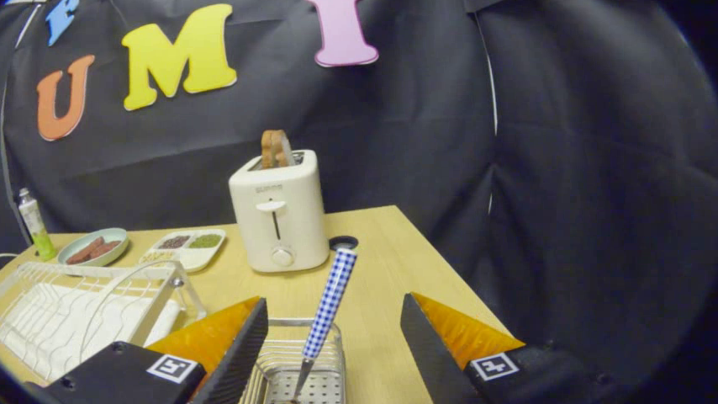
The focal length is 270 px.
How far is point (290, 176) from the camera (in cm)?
33.8
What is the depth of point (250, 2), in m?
0.52
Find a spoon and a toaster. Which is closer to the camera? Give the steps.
Spoon: at (324, 319), depth ≈ 13.7 cm
Toaster: at (279, 219), depth ≈ 34.9 cm
Depths: 13.7 < 34.9
Closer to the camera: spoon
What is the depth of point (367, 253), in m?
0.45
